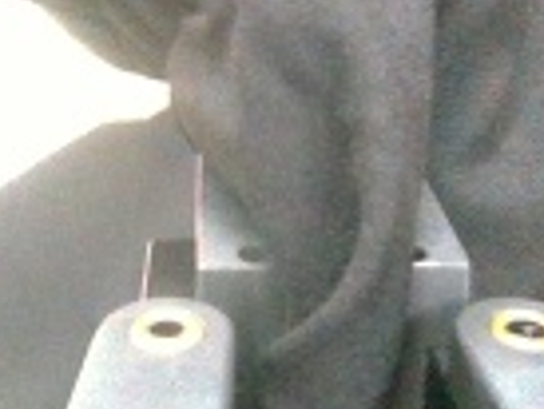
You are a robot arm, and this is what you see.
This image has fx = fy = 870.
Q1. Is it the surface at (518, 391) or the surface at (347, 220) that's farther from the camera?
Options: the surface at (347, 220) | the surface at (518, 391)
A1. the surface at (347, 220)

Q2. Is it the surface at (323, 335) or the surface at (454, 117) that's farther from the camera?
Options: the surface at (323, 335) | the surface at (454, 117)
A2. the surface at (454, 117)

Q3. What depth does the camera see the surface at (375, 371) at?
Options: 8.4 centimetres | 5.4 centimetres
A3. 8.4 centimetres

